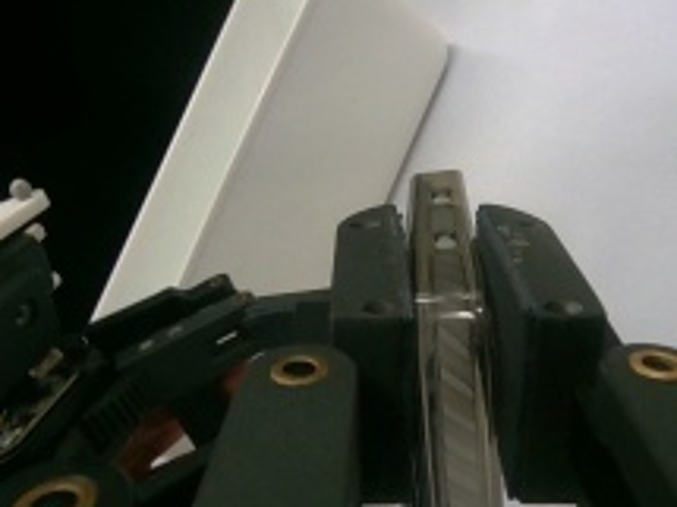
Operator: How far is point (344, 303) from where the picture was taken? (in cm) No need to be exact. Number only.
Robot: 8
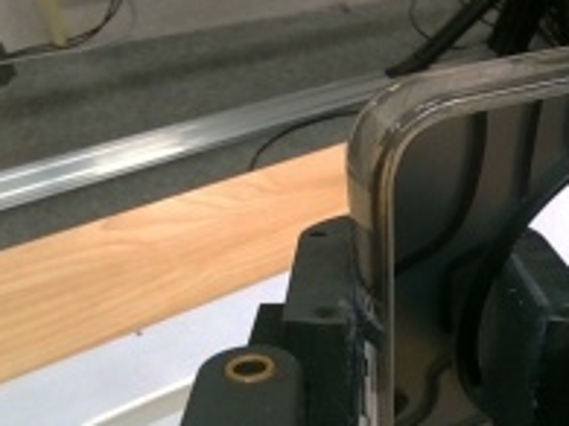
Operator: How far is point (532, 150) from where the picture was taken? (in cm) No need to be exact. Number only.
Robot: 8
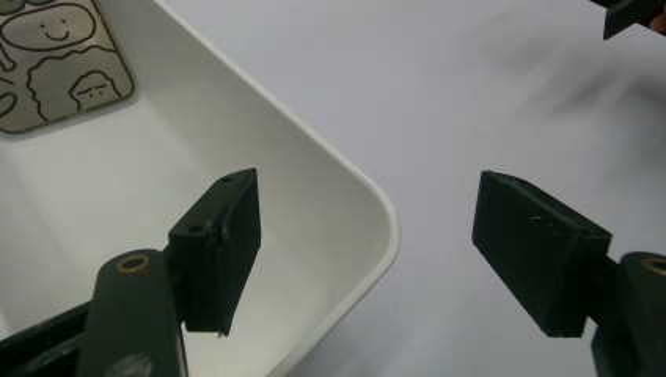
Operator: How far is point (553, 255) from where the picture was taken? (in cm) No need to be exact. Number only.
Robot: 7
